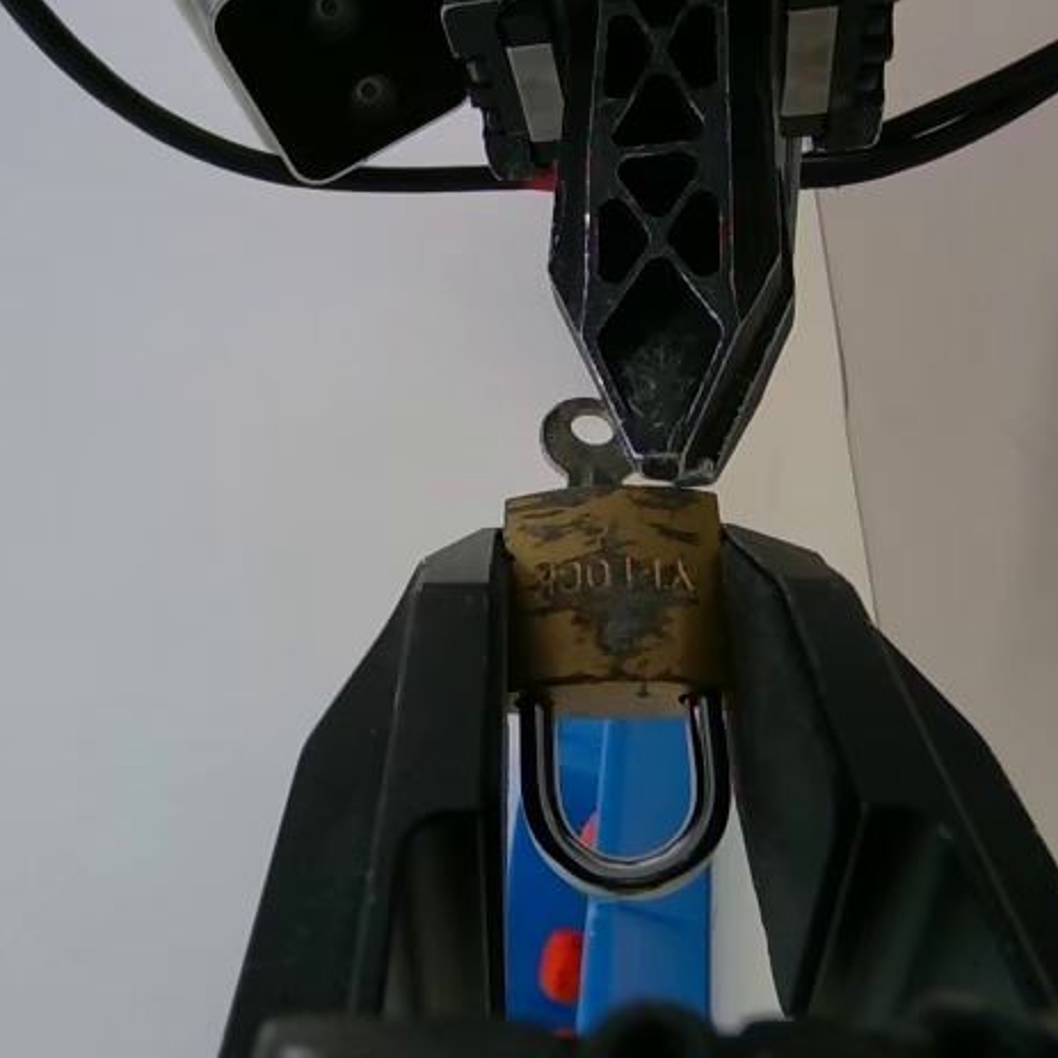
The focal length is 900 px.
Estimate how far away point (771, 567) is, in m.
0.08
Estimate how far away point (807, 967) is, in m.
0.07
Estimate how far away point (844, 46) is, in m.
0.11
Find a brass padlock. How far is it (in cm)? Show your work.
Pixel: (618, 624)
Endpoints: (610, 445), (624, 897)
Size in the image = √((624 - 610)² + (897 - 445)²) = 452 px
True size ≈ 4.8 cm
Depth = focal length · true size / size in the image = 900 · 4.8 / 452 = 9.6 cm
